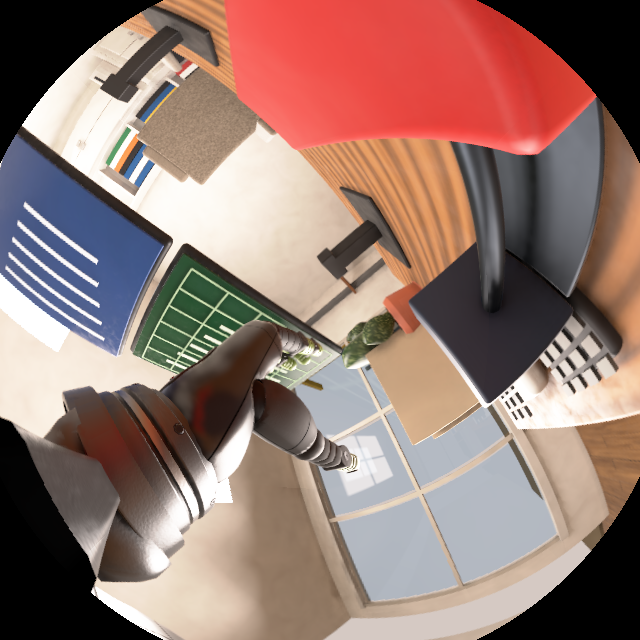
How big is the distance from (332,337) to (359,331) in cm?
217.0

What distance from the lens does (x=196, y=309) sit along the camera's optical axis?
644 millimetres

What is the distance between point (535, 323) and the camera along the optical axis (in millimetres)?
113

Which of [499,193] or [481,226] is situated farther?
[481,226]

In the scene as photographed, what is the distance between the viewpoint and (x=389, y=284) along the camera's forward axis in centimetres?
291.8

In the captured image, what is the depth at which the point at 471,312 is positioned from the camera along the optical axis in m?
0.158

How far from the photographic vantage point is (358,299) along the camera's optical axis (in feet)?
10.383

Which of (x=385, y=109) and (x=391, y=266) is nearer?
(x=385, y=109)

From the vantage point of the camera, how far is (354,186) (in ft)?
1.778

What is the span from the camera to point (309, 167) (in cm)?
227.4

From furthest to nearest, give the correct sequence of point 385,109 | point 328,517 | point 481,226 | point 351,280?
point 351,280 > point 328,517 > point 481,226 > point 385,109

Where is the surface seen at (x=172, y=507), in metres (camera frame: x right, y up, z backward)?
(-0.041, -0.052, -0.033)

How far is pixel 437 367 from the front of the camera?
66.4cm

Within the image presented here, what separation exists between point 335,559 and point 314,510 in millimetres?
769

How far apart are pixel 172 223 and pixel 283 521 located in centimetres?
391.4

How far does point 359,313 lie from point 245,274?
178.5cm

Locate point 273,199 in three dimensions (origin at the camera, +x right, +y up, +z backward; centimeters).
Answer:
(-60.4, 156.5, -244.5)

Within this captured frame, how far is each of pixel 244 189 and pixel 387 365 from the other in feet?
8.575

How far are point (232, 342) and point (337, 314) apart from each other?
320.9 cm

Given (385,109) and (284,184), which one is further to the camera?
(284,184)

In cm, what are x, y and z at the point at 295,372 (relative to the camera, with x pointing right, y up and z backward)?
(-12.2, -26.1, -104.1)

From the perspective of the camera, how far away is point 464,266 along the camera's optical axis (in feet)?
0.586

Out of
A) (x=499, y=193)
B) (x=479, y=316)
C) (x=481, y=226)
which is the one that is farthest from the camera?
(x=479, y=316)
